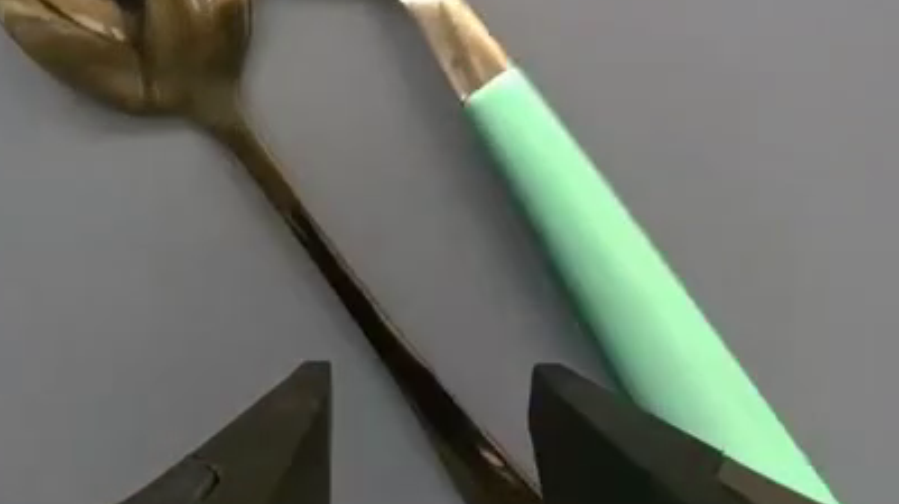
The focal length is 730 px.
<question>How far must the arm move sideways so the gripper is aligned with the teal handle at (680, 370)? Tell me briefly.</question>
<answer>From here, 0.043 meters to the right.</answer>
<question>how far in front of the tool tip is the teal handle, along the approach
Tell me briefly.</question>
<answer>About 0.013 meters.</answer>
